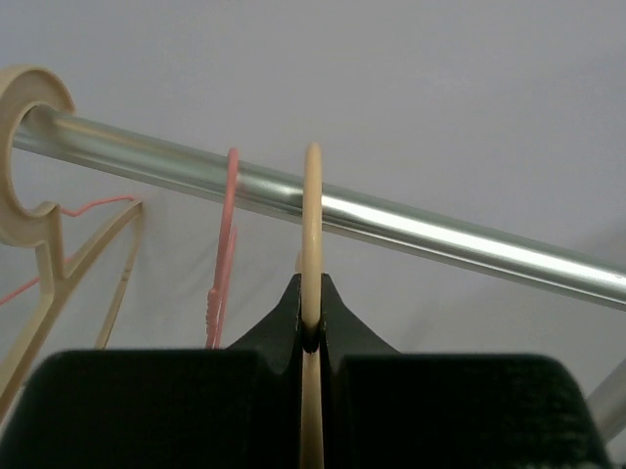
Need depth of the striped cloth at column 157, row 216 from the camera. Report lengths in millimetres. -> I'd need a view that shows the striped cloth, and this one doesn't.
